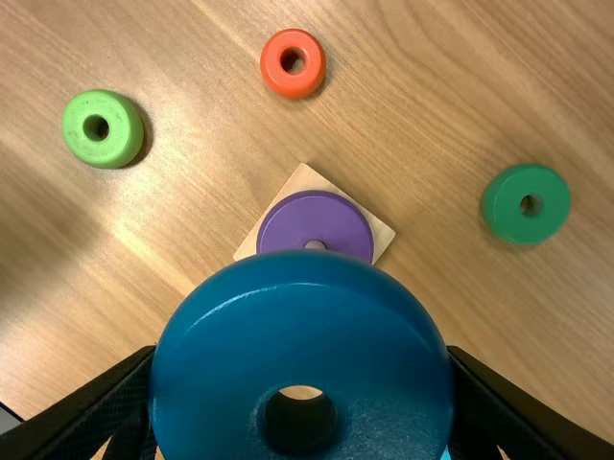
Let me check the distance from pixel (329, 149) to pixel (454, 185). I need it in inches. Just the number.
3.8
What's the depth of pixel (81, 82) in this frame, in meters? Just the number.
0.263
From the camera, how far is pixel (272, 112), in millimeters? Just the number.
266
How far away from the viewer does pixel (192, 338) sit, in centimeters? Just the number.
7.2
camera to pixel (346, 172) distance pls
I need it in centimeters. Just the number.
27.2
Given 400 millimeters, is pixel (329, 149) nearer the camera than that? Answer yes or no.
yes
